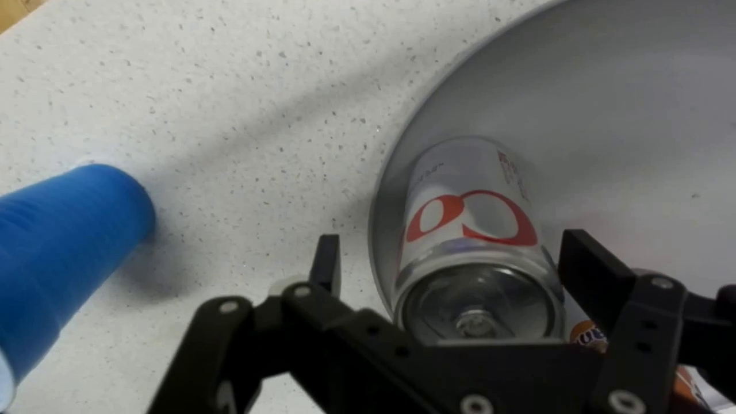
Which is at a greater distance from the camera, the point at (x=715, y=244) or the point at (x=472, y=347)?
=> the point at (x=715, y=244)
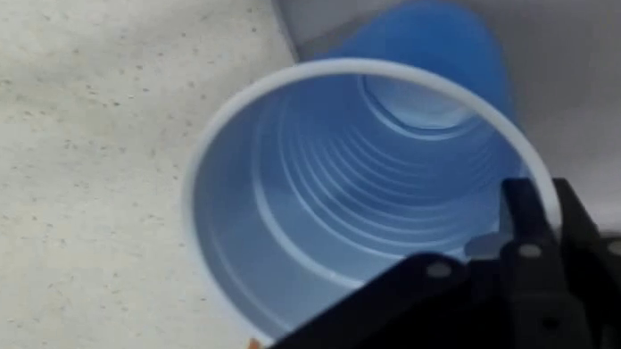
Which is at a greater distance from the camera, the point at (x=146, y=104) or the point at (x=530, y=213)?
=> the point at (x=146, y=104)
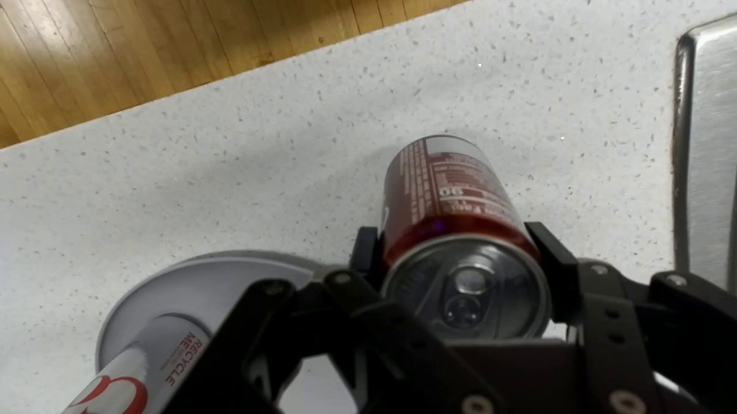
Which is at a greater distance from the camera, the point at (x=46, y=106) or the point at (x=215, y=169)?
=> the point at (x=46, y=106)
